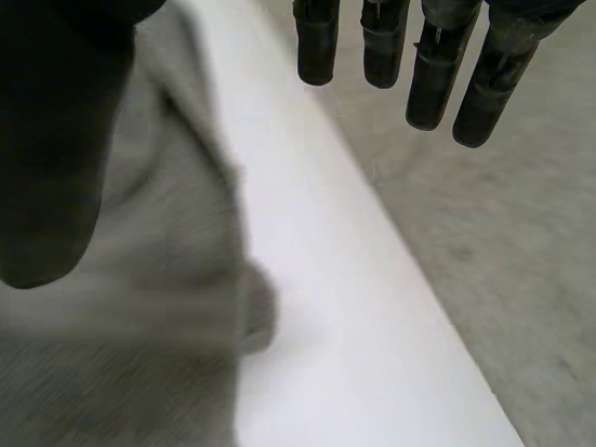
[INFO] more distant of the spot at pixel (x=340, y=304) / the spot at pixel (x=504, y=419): spot at pixel (x=504, y=419)
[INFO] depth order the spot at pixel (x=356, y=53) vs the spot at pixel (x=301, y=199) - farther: spot at pixel (x=356, y=53)
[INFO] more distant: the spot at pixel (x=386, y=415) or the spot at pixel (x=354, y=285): spot at pixel (x=354, y=285)
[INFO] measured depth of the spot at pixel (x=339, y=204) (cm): 59
